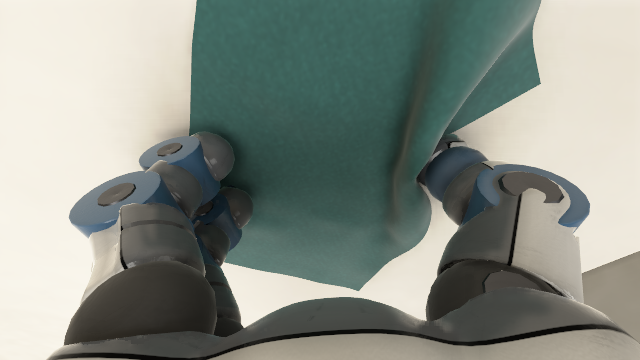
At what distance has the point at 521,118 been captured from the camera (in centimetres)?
10.7

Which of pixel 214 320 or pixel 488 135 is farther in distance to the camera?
pixel 488 135

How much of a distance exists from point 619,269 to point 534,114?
2204 mm

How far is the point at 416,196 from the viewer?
10.5 cm

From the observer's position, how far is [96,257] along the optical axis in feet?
0.185

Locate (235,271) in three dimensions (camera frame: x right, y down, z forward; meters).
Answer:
(-0.062, 0.067, 0.179)

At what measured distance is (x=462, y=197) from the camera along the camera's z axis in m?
0.081

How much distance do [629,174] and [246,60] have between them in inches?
7.81

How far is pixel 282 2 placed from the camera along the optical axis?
0.263 feet

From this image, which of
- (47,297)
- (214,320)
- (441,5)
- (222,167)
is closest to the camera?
(214,320)

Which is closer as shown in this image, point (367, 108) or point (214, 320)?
point (214, 320)

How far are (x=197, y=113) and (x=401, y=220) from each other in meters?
0.107

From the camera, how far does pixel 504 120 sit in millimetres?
108

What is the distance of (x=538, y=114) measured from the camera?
0.106 meters

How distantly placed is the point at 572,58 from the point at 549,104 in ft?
0.059

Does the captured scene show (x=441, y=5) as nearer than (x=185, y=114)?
Yes

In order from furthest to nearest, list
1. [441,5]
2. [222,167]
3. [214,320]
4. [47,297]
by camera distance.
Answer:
[47,297] → [222,167] → [441,5] → [214,320]

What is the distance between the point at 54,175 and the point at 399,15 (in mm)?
175

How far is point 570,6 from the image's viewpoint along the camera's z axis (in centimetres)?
8.3

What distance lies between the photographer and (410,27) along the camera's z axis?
0.084 m

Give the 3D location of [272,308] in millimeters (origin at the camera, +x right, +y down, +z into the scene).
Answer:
(-42, 114, 216)

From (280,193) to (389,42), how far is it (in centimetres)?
8.5

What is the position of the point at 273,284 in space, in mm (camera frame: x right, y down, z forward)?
(-37, 82, 191)
